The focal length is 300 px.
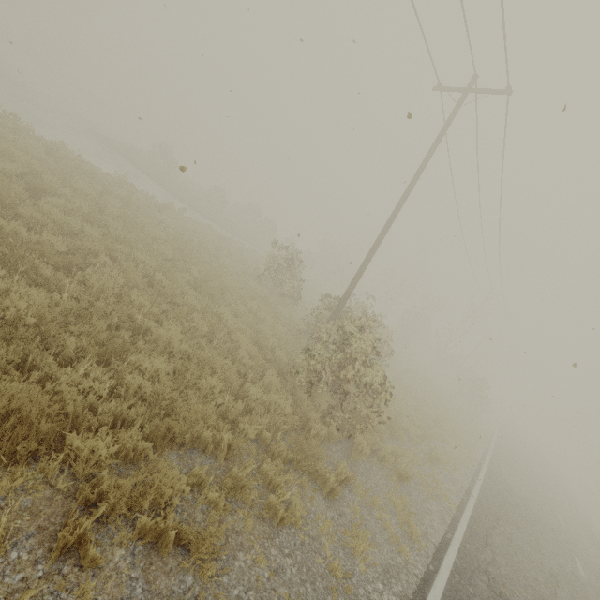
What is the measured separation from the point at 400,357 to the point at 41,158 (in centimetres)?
2634

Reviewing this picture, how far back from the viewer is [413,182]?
11.6 meters

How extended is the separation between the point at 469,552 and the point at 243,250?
1858cm

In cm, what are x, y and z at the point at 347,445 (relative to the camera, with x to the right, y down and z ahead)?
(123, 379, 780)

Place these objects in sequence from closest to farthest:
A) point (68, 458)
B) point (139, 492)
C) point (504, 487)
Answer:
point (139, 492), point (68, 458), point (504, 487)

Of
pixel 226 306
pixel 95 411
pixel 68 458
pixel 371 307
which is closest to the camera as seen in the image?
pixel 68 458

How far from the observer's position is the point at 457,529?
7.53 metres

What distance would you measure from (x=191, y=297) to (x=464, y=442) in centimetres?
1644

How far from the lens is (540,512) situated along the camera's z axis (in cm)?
1338

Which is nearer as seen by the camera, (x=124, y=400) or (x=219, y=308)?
(x=124, y=400)

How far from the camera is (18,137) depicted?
35.8 ft

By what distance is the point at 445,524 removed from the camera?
755cm

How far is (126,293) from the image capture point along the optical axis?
6.77 meters

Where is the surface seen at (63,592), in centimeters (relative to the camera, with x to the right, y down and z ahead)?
(-201, 248, 254)

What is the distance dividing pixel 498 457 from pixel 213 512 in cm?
2065

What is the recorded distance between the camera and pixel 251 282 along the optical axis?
13953mm

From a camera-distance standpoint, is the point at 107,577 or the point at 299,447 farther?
the point at 299,447

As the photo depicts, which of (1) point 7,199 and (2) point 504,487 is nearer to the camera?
(1) point 7,199

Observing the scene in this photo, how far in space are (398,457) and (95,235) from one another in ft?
34.8

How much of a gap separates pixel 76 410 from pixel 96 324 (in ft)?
5.22

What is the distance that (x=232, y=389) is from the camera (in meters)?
5.89

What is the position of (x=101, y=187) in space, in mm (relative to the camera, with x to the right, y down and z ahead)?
(-7658, -4363, 11586)

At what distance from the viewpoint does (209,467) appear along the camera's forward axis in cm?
454
